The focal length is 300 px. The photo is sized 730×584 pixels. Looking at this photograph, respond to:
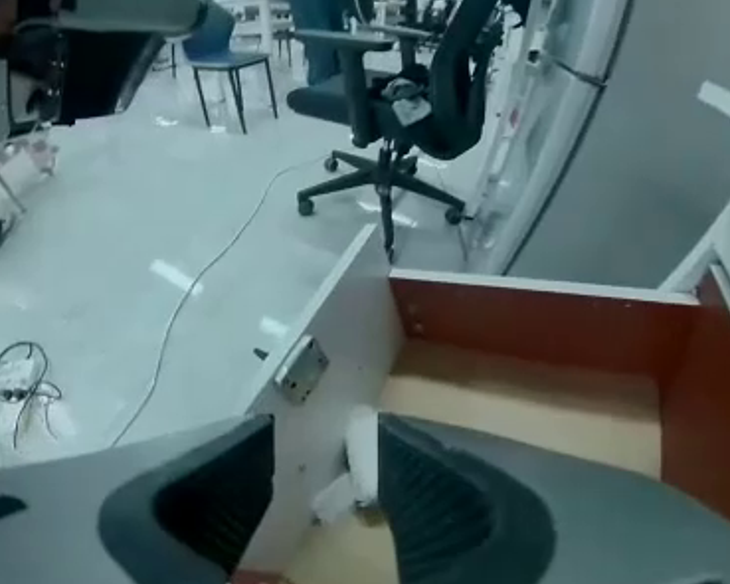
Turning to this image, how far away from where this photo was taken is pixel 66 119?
0.121 m

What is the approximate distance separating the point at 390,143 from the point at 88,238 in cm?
126.7

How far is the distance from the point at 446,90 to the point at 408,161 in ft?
2.089

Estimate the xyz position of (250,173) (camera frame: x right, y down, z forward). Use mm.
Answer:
(-530, -557, 1259)

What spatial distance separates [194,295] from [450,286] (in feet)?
2.644

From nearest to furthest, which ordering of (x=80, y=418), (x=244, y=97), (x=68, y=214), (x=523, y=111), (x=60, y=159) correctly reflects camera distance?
(x=80, y=418) < (x=523, y=111) < (x=68, y=214) < (x=60, y=159) < (x=244, y=97)

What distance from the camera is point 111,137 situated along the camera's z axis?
1.492 meters

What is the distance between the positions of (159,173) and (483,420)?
1.655 metres

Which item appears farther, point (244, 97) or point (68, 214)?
point (244, 97)

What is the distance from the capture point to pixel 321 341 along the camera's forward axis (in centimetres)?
20.9

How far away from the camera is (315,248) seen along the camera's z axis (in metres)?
0.997

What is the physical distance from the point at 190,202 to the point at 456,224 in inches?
43.30

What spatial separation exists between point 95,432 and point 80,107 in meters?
0.787

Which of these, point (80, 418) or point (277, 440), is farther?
point (80, 418)

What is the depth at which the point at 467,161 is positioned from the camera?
152.9cm

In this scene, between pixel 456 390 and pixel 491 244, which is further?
pixel 491 244

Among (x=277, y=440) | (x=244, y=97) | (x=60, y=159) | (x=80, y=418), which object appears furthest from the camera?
(x=244, y=97)

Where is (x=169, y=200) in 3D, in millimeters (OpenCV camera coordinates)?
(-843, -391, 1086)

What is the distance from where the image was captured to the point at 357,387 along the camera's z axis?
259 mm

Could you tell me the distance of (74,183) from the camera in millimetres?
1127

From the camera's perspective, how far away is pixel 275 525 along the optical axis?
7.11 inches

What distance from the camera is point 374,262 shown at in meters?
0.269

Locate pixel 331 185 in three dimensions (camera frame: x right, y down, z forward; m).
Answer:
(-0.120, -0.396, 1.054)
